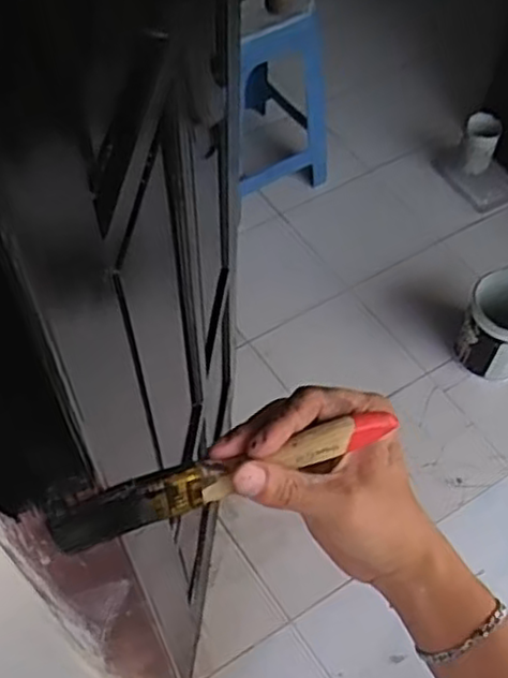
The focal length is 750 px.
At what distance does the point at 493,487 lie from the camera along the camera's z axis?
61.39 inches

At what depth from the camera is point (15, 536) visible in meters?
0.322

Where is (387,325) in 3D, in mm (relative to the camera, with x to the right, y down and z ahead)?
(330, -23, 1877)

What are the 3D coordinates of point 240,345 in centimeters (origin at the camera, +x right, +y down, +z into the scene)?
(-3.0, 2.6, 178.6)

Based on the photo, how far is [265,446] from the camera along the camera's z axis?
1.145ft

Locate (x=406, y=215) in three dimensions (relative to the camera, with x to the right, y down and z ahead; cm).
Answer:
(42.3, -32.4, 215.4)

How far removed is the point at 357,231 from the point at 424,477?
33.14 inches

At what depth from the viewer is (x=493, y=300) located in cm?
166.7

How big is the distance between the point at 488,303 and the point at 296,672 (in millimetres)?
890

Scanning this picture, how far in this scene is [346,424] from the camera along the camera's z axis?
14.32 inches

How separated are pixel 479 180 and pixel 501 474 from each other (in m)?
0.870

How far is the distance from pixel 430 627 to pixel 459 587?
0.087 feet

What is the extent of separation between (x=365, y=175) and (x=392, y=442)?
1.833 metres

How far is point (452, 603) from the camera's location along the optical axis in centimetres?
36.8

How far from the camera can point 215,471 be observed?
0.347 meters

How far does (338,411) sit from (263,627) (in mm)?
1135

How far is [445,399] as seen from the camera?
5.649 ft

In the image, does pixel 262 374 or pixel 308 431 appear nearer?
pixel 308 431

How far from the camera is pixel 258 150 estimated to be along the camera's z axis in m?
2.134
